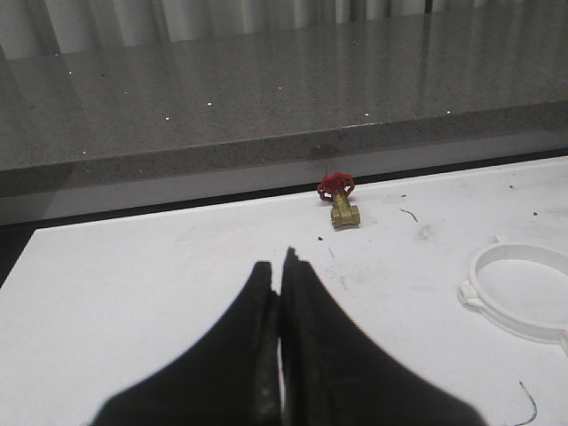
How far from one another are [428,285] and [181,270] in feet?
0.921

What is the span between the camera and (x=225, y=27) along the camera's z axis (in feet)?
3.738

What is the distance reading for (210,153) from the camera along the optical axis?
0.592 metres

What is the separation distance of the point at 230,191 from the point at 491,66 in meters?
0.493

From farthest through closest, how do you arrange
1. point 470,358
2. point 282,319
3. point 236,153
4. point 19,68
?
point 19,68 → point 236,153 → point 470,358 → point 282,319

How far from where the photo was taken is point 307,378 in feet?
0.242

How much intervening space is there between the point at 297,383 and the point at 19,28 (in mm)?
1270

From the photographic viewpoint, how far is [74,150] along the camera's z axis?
0.605 m

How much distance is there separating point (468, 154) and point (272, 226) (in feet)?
1.027

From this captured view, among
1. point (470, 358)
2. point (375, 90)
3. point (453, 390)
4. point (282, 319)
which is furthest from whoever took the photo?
point (375, 90)

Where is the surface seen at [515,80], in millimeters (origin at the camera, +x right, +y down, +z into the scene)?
(357, -175, 680)

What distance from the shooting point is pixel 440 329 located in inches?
16.39

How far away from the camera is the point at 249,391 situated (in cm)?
6.4

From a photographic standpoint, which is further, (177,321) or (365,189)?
(365,189)

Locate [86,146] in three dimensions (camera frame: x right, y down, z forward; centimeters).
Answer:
(-27.6, -6.5, 61.0)

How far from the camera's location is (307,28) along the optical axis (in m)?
1.119

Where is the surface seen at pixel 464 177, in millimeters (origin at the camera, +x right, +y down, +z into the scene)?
(261, -22, 635)

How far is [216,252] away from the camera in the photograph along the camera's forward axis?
54.2 cm

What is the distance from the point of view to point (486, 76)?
0.703 meters

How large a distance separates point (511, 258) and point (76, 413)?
461 mm

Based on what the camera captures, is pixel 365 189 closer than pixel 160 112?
Yes

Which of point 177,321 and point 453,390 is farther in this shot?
point 177,321

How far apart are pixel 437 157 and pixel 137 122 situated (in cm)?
45.6
